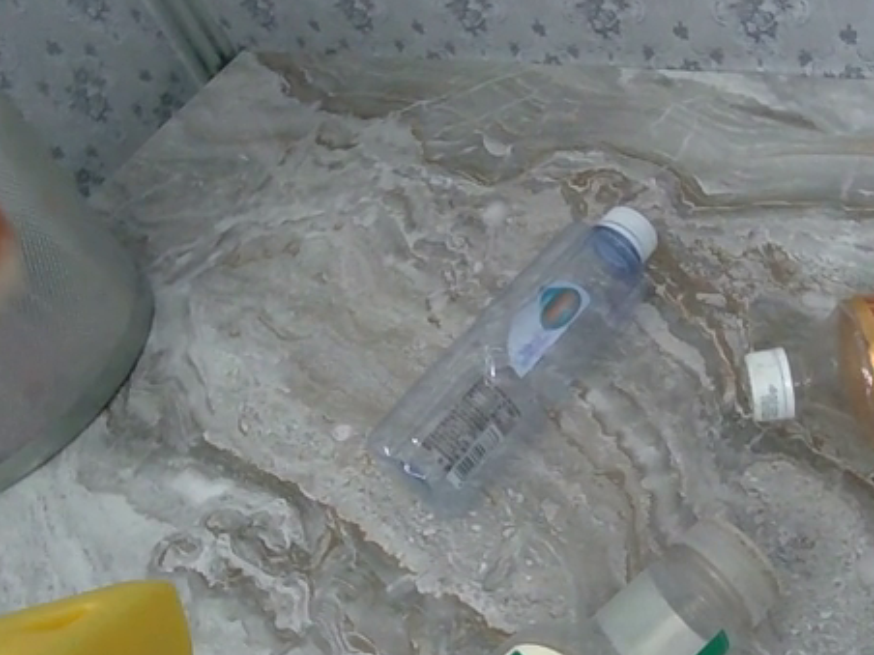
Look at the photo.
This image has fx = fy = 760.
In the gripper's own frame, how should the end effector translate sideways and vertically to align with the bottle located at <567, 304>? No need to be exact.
Right 0.01 m / down 0.07 m.
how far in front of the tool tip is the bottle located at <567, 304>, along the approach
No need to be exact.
0.27 m.
